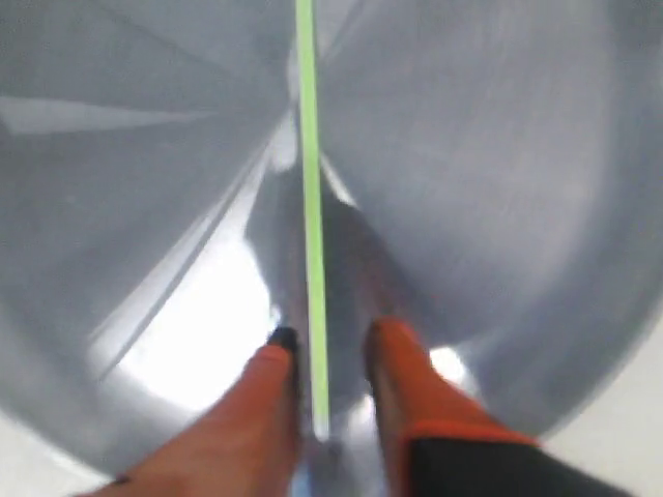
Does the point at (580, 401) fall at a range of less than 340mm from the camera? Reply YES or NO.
YES.
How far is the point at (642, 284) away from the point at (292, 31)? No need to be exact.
136mm.
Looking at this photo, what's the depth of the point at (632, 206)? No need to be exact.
162mm.
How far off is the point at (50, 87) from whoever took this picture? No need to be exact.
170mm.
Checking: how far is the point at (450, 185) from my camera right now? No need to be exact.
166mm.
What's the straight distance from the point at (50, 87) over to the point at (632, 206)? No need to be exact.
191mm.
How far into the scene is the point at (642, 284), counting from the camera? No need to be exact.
160mm.
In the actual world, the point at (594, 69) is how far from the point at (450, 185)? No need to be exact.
57mm.
